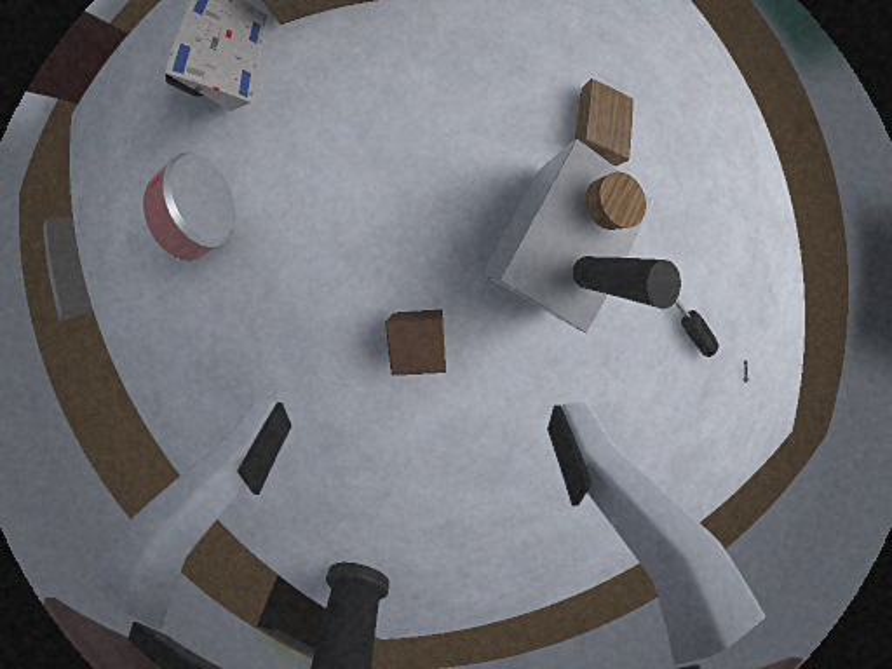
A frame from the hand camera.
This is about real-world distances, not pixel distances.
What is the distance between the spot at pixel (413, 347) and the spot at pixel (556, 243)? ~11 centimeters.
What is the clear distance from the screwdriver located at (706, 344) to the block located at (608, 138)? ~12 centimeters.
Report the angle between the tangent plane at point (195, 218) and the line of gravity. ~1°.
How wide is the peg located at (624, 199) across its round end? ~3 centimeters.
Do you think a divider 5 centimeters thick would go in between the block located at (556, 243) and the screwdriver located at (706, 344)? Yes.
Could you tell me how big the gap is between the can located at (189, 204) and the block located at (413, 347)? ~15 centimeters.
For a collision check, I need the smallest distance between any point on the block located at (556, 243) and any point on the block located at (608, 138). ~3 centimeters.
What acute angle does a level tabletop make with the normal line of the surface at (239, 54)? ~14°.
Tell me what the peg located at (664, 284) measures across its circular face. ~2 centimeters.
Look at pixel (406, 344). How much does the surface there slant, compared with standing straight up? ~90°.
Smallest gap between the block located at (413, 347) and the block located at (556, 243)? ~4 centimeters.
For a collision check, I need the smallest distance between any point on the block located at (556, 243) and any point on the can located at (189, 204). ~20 centimeters.
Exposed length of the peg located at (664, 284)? ~7 centimeters.
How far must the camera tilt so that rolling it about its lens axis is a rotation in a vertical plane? ~76°.
